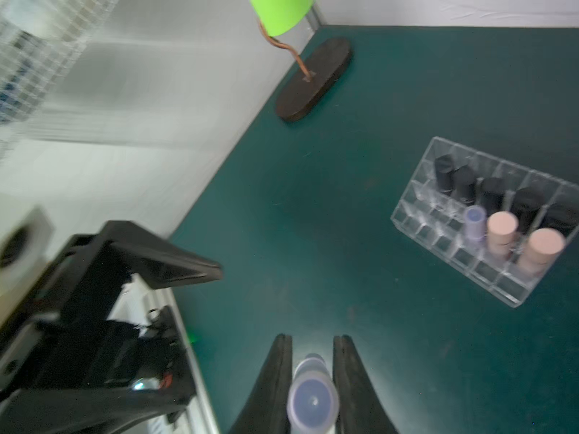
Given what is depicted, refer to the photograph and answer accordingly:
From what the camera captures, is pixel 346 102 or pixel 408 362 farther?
pixel 346 102

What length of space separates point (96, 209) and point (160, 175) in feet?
0.501

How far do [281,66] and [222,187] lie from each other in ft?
1.124

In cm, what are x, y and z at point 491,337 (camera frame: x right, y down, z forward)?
(20.6, 11.5, 23.5)

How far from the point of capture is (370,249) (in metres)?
0.342

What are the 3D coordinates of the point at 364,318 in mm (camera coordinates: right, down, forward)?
(98, 123, 312)

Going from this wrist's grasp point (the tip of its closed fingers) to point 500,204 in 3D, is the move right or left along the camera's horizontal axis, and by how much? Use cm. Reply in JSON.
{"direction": "right", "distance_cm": 18.2}

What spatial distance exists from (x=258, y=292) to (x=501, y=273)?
33.9 centimetres

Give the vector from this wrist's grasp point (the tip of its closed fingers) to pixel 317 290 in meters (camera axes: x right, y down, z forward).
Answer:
(0.035, 0.054, 0.270)

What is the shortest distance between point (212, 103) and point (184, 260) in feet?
1.747

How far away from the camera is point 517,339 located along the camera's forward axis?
22.4 cm

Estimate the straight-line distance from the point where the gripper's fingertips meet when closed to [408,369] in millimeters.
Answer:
239

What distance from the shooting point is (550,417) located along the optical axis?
0.642ft

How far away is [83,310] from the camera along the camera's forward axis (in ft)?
0.491

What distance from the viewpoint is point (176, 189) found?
665 millimetres

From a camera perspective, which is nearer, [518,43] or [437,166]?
[437,166]

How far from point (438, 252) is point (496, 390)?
134 millimetres

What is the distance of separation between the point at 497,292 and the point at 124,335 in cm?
34.3

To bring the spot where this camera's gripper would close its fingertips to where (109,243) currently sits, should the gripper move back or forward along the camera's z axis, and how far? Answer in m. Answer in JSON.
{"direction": "forward", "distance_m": 0.070}

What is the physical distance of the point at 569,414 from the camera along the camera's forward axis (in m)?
0.190

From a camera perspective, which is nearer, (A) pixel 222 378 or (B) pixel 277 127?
(A) pixel 222 378

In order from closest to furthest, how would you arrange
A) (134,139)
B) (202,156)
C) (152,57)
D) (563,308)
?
(563,308)
(152,57)
(134,139)
(202,156)

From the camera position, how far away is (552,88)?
0.924ft

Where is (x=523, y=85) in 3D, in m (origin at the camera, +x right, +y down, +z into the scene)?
(0.317, -0.166, 0.302)

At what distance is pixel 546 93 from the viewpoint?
28.3 centimetres

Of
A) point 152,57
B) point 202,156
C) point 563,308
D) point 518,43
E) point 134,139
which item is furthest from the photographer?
point 202,156

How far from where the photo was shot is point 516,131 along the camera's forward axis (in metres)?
0.287
